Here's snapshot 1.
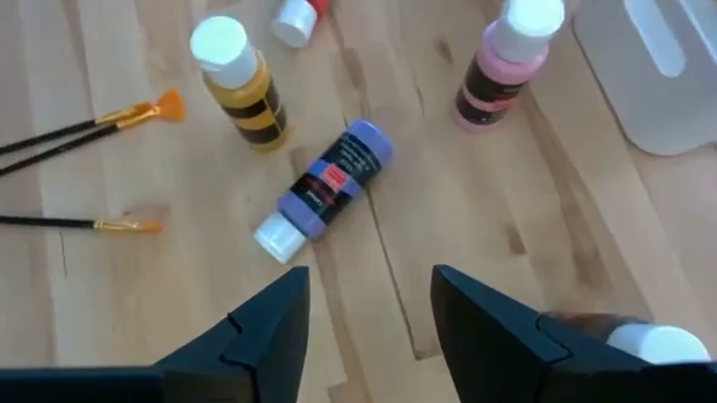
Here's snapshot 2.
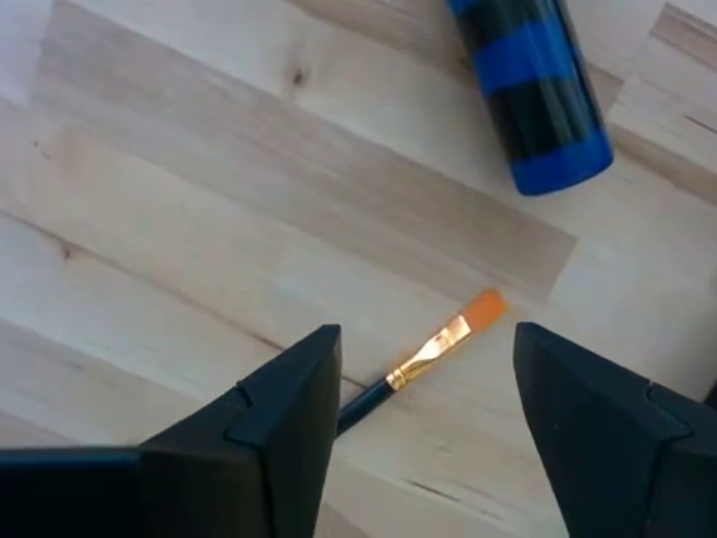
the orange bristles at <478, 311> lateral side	right
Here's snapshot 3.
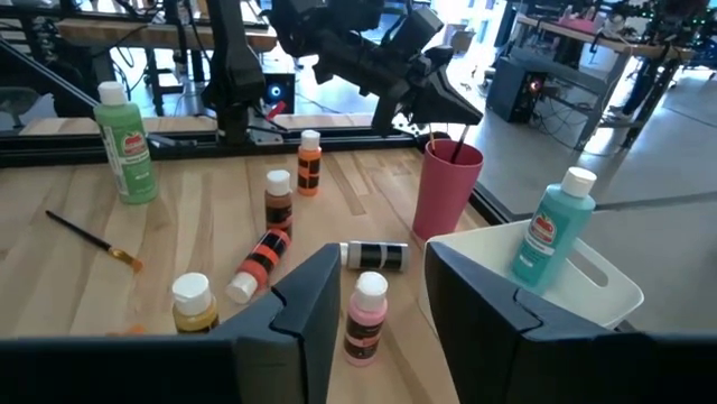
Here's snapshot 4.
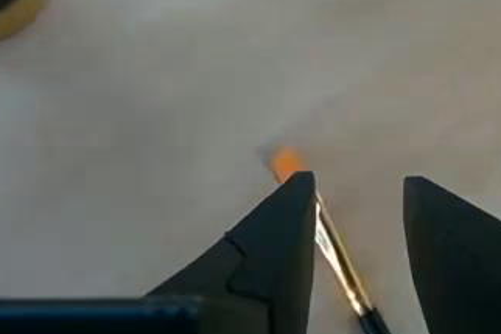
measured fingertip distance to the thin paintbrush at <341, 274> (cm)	3.9
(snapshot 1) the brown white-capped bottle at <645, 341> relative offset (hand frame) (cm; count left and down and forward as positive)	(-10.5, 4.1, 2.8)
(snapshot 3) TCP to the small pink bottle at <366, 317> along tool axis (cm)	16.0
